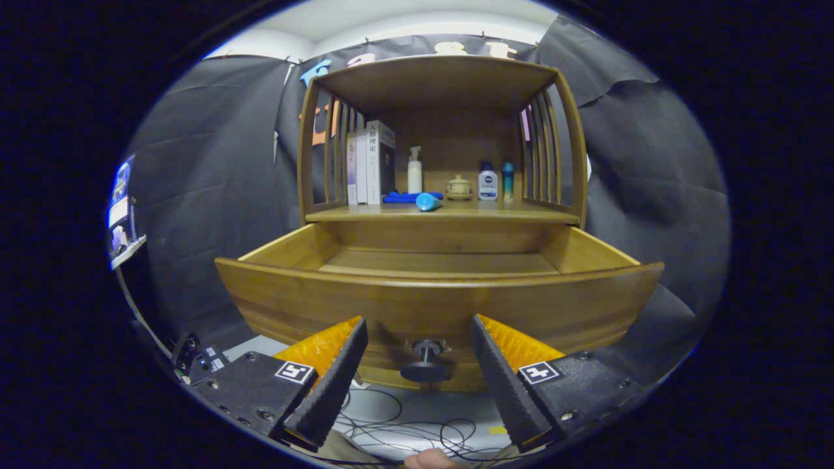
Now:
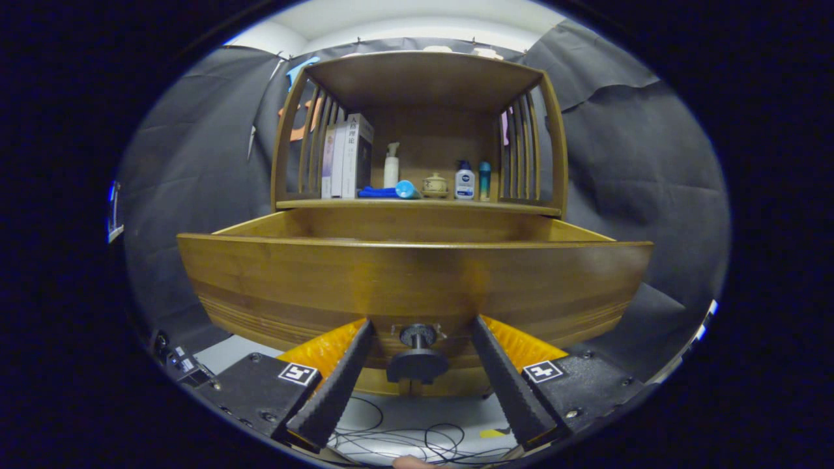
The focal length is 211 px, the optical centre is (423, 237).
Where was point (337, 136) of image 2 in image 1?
[358, 144]
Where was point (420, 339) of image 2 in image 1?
[428, 352]
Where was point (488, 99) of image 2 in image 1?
[506, 98]
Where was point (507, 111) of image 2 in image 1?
[526, 108]
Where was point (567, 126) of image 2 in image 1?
[588, 123]
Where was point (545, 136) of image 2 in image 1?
[564, 135]
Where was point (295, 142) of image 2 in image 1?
[318, 146]
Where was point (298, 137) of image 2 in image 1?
[321, 141]
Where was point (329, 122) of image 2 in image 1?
[349, 128]
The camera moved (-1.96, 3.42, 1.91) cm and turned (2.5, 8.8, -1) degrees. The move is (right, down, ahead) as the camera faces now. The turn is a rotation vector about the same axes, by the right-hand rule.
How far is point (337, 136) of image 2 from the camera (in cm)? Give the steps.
In image 1: (358, 144)
Lens distortion: too large to triangulate
Depth by eye: about 46.4 cm
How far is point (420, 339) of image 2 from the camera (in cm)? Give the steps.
In image 1: (428, 352)
Lens distortion: too large to triangulate
Depth by eye: about 12.0 cm
